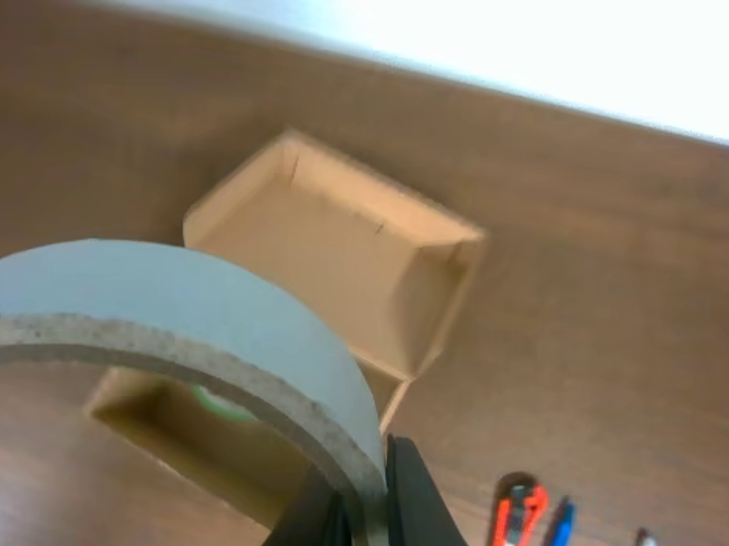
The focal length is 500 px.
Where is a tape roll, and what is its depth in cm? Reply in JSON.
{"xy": [133, 303], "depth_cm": 6.3}
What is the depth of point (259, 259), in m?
0.40
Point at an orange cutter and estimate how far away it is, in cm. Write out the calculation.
Pixel: (522, 508)
Opposite edges: (495, 516), (535, 524)
Apparent size = sqrt((535 - 495)^2 + (524 - 516)^2) = 41 px
Real size ≈ 3.4 cm
Depth = focal length * real size / apparent size = 500 * 3.4 / 41 = 41.5 cm
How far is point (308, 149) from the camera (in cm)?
43.3
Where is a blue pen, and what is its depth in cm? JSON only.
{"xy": [564, 526], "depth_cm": 42.1}
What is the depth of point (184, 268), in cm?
7.6
